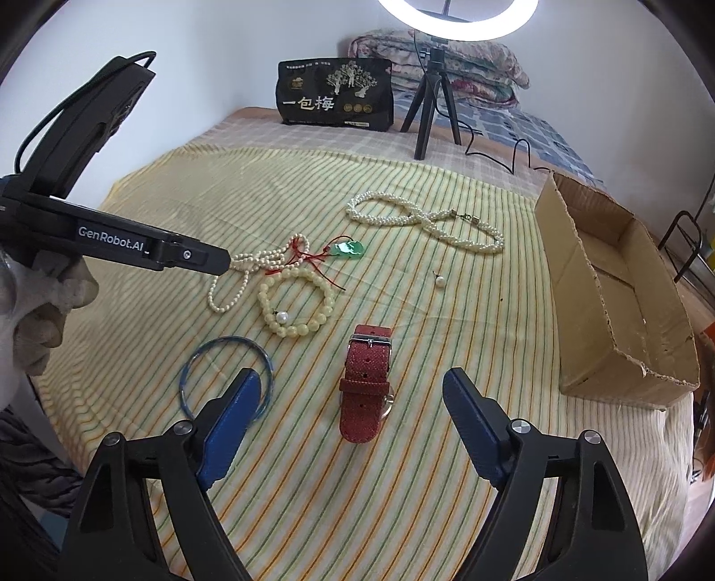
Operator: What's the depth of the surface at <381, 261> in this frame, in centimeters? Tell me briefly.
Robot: 22.6 cm or so.
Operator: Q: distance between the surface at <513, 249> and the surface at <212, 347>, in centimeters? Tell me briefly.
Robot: About 28.3 cm.
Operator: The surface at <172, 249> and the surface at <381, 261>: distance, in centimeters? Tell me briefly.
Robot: The distance is about 15.9 cm.
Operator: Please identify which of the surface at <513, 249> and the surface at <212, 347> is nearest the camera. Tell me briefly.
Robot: The surface at <212, 347>, it seems.
